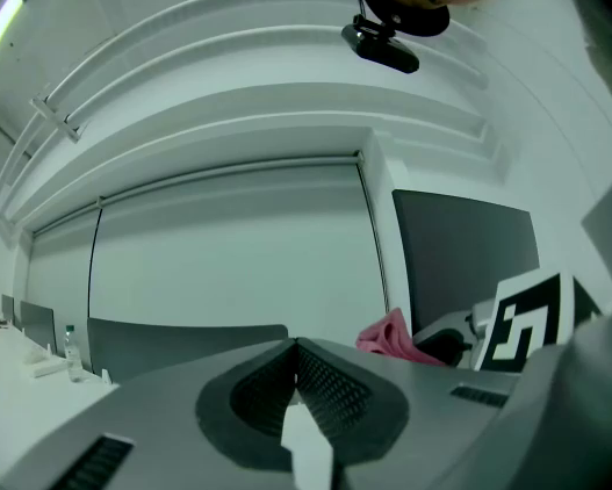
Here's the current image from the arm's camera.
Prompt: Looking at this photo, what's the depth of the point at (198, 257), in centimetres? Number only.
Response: 75.8

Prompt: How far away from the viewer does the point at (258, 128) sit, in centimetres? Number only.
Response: 71.2

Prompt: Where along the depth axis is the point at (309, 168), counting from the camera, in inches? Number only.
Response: 37.0

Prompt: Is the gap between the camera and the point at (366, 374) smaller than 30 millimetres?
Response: nope

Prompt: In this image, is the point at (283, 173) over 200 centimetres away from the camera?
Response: nope

